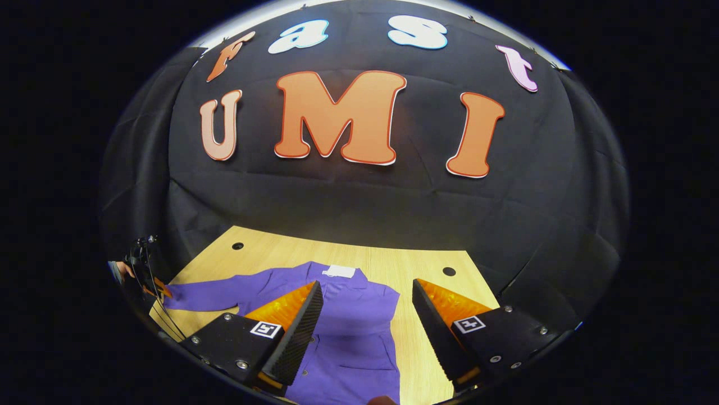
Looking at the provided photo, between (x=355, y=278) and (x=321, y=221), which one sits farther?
(x=321, y=221)

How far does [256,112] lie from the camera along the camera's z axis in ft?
1.33

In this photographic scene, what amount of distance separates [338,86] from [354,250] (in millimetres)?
620

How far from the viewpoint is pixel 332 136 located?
44.1 centimetres

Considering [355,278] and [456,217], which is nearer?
[355,278]

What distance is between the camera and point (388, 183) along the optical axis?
51.7cm

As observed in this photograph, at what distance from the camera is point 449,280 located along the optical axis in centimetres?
52.2

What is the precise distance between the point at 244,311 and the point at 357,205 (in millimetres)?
494

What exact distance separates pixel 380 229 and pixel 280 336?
0.58 metres

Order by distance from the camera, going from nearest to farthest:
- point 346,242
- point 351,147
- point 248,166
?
point 351,147
point 248,166
point 346,242

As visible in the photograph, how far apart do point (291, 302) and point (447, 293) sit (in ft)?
0.37

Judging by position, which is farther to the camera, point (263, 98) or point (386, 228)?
point (386, 228)

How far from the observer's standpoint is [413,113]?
0.39 metres

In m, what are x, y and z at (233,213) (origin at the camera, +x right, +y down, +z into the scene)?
(-0.552, 0.028, 0.645)

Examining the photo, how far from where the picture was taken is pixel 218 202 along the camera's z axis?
0.61m

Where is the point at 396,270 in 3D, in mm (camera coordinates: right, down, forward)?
(123, 243, 578)

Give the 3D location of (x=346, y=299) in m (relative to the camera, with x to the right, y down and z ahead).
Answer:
(-0.038, 0.280, 0.429)

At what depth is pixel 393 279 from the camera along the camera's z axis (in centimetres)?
53.4

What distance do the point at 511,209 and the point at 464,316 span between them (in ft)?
2.27

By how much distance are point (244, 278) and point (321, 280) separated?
0.25 meters

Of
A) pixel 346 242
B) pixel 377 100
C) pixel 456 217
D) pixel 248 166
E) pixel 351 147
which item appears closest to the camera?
pixel 377 100

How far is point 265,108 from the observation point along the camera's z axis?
40.0cm

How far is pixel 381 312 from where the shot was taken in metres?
0.39
